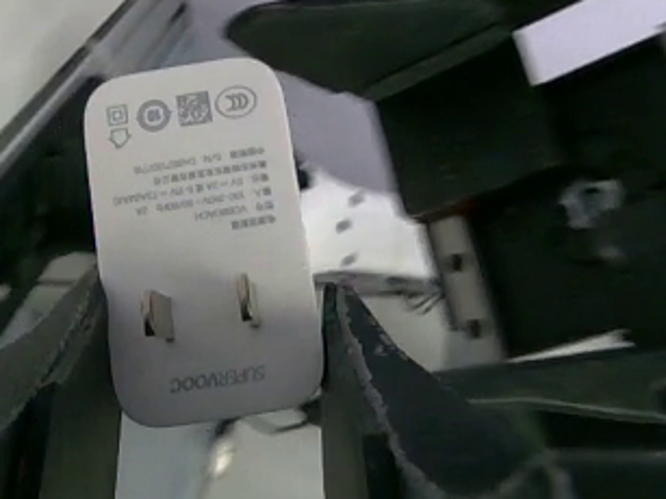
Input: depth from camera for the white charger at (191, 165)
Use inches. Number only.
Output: 5.2
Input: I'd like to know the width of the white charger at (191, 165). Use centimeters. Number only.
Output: 3.1
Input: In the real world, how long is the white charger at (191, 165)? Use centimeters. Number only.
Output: 5.4
